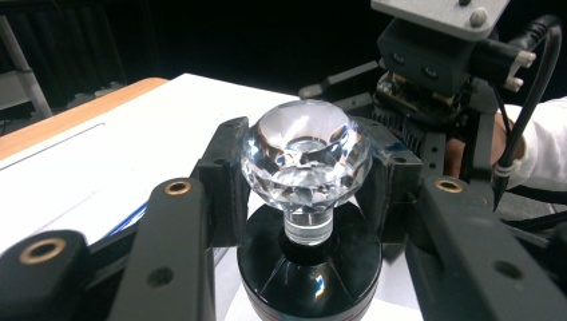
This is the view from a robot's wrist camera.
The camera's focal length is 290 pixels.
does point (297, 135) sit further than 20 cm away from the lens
No

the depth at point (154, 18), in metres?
1.135 m

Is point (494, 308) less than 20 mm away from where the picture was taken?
No

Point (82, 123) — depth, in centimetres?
42.7 cm

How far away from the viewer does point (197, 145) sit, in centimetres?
39.4 cm

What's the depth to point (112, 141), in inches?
15.5 in

